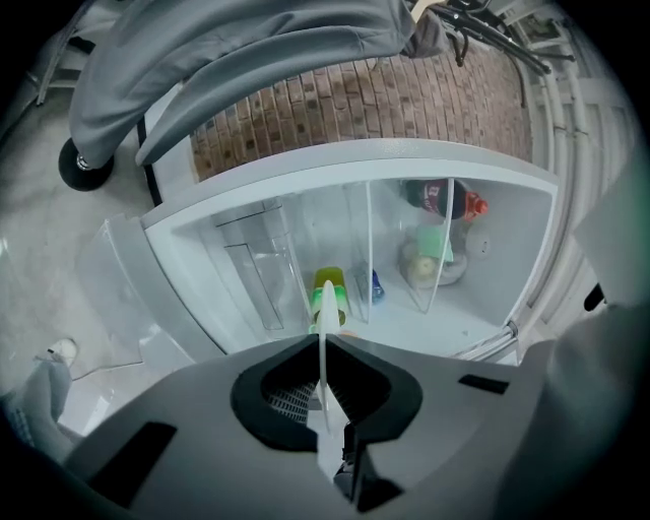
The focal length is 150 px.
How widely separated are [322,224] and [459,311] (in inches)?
22.72

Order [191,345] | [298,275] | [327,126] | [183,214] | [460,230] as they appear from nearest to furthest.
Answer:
1. [183,214]
2. [191,345]
3. [298,275]
4. [460,230]
5. [327,126]

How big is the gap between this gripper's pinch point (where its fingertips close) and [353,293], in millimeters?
488

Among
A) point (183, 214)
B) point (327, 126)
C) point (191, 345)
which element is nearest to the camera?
point (183, 214)

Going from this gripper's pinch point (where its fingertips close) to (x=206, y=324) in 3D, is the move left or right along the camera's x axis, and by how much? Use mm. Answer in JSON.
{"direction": "left", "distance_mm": 234}

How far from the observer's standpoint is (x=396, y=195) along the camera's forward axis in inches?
20.51

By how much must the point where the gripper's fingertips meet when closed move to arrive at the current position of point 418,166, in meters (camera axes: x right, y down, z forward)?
(0.088, -0.149, 0.016)

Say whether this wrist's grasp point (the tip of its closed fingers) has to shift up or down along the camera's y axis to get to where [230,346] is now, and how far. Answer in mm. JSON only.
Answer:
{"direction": "down", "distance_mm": 137}

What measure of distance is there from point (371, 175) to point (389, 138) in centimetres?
4.2

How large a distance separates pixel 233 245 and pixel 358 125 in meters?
0.655

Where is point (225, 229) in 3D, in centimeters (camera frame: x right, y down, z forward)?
(-19.5, -6.3, 27.3)

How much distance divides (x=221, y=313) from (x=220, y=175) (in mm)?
251

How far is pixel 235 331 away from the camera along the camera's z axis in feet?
0.947

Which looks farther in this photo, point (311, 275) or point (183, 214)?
point (311, 275)

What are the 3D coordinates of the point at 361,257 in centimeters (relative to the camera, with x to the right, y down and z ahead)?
(15.9, -1.2, 64.5)

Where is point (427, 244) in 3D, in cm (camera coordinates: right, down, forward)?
(30.9, -4.8, 40.7)

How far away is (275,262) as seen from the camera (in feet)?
1.042

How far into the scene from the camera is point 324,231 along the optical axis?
0.589 metres

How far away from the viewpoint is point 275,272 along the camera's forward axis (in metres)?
0.330

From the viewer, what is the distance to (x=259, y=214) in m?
0.260

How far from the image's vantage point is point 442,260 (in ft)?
1.106

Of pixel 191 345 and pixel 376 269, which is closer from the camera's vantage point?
pixel 191 345

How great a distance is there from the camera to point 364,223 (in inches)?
22.71

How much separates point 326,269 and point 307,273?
3.27 inches

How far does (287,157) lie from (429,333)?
52.3 centimetres

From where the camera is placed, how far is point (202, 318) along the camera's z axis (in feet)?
0.766
